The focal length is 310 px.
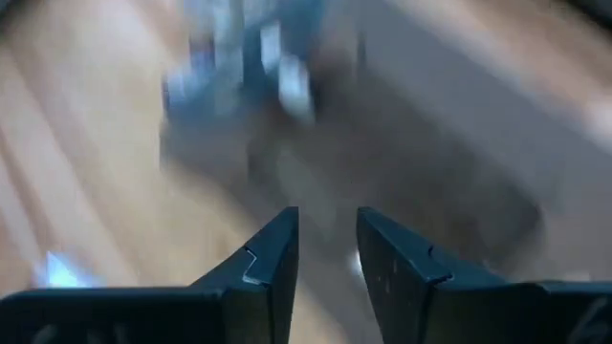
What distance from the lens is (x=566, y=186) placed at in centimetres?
17.9

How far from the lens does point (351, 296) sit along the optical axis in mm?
209

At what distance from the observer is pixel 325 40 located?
0.23m

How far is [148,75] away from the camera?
0.880 ft

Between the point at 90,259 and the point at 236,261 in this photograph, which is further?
the point at 90,259

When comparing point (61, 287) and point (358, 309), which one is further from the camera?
point (61, 287)

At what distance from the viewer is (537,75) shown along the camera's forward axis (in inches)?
7.32

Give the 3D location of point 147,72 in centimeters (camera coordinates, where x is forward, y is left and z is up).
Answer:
(26.9, 13.6, 8.6)

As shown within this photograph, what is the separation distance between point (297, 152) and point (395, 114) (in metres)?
0.07

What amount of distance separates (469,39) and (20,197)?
411 millimetres

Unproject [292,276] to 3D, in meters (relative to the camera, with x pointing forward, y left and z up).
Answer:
(0.079, 0.003, -0.027)

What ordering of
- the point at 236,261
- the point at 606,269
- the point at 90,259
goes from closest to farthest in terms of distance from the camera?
the point at 236,261 → the point at 606,269 → the point at 90,259

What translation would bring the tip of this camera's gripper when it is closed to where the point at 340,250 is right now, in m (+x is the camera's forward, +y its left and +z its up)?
(0.103, -0.014, -0.036)

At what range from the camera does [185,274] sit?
0.802 ft

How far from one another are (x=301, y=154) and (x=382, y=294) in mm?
148

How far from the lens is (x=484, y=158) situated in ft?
0.63

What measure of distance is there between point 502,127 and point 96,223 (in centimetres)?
32.5

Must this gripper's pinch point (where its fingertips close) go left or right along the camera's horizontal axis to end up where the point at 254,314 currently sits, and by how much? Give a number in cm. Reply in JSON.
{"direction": "left", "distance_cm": 1.7}

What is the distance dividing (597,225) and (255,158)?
215 mm

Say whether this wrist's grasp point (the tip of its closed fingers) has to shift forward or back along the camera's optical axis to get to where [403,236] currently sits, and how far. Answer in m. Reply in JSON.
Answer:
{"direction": "back", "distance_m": 0.027}

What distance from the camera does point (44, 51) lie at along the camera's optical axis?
1.004 ft

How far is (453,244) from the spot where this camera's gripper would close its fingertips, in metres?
0.12

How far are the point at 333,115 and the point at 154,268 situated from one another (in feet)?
0.62

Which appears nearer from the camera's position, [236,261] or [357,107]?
[236,261]

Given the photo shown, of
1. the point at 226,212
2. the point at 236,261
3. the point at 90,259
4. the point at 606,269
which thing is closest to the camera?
the point at 236,261

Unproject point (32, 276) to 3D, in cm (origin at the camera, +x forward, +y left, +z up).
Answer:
(28.8, 25.4, -9.9)

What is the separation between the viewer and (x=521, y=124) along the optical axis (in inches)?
7.35
